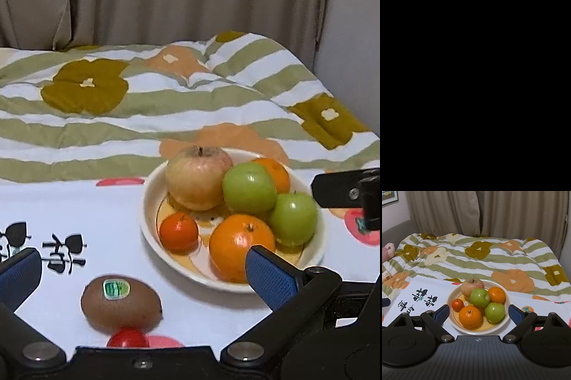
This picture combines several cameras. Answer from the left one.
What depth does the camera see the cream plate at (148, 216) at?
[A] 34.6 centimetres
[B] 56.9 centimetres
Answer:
A
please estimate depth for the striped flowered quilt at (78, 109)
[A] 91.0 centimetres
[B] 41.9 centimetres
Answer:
A
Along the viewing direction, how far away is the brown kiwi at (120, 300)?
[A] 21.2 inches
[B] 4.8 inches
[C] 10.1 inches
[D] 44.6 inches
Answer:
C
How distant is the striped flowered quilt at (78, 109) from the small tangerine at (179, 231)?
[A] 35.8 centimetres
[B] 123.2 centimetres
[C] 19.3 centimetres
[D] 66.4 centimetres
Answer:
D
